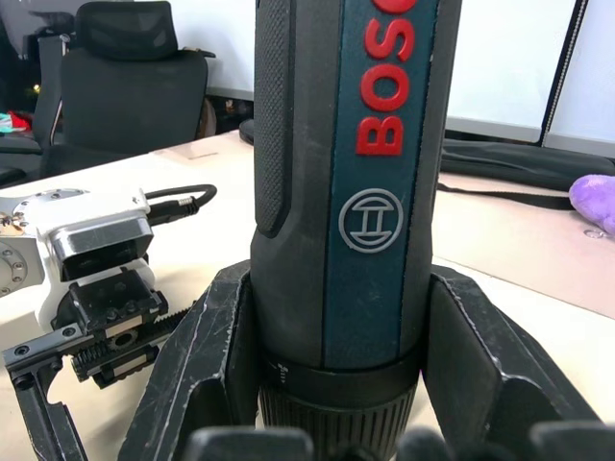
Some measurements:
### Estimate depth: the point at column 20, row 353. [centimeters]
17.2 cm

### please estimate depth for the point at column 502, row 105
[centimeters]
75.2 cm

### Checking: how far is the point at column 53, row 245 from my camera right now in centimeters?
16.1 cm

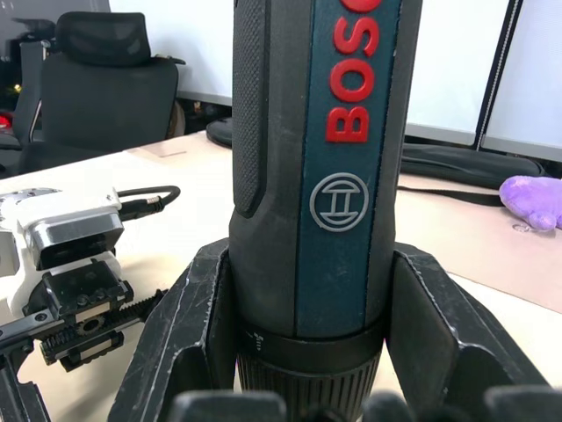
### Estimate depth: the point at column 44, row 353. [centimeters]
19.1 cm

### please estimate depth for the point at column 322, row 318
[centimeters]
7.0 cm

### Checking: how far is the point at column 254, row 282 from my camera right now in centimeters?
7.1 cm

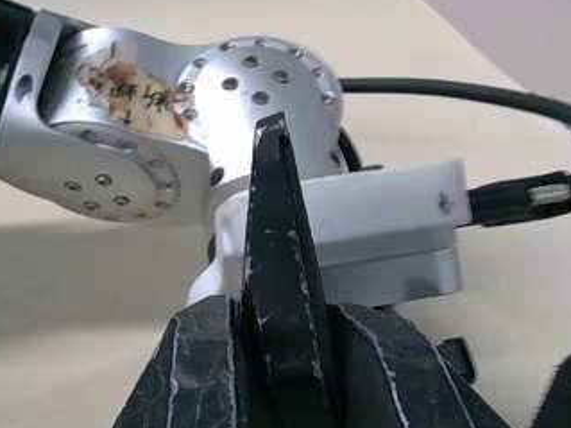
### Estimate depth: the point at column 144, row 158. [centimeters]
22.5 cm

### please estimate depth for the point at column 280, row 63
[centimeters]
23.4 cm

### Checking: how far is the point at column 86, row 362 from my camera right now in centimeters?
24.3 cm

